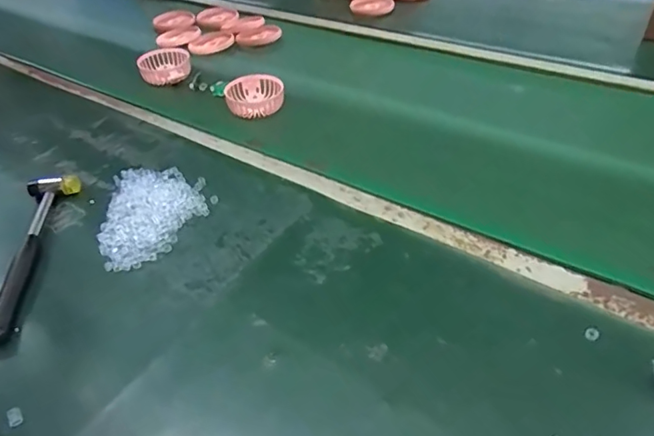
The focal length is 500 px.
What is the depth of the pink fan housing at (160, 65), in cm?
87.5
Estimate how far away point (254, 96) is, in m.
0.762
